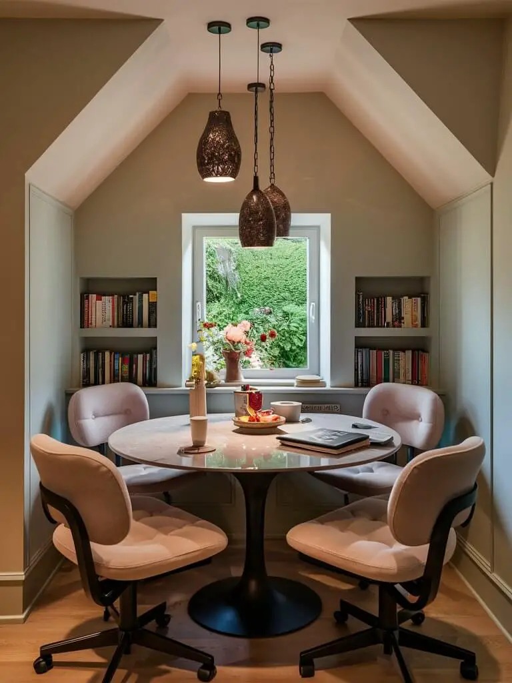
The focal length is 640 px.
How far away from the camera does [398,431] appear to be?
3.32 m

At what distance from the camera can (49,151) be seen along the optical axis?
111 inches

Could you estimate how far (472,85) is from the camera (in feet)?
9.30

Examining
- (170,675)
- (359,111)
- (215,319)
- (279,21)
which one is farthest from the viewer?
(215,319)

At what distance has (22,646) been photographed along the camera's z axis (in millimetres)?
2529

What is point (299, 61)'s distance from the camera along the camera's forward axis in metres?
3.24

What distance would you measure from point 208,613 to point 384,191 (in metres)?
2.41

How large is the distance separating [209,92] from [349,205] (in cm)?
102

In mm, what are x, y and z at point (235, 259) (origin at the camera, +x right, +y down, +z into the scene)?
(-129, -520, 4059)

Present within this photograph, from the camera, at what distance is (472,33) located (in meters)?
2.82

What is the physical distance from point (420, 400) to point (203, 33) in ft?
6.67

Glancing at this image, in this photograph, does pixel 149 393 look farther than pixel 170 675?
Yes

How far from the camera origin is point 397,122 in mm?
3172

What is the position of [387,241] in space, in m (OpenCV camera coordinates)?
(0.75, -0.57, 3.65)

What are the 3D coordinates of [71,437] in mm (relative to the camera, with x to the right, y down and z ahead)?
(-1010, 526, 3482)

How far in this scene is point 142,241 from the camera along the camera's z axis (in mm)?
3654

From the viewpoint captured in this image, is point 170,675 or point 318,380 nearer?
point 170,675

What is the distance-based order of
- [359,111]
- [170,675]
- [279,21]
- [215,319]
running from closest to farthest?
1. [170,675]
2. [279,21]
3. [359,111]
4. [215,319]

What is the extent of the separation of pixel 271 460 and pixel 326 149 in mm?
2103

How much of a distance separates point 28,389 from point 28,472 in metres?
0.37

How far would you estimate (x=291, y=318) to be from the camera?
13.3 ft

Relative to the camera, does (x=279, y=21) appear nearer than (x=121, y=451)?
No

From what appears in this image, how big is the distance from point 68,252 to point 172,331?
72 cm
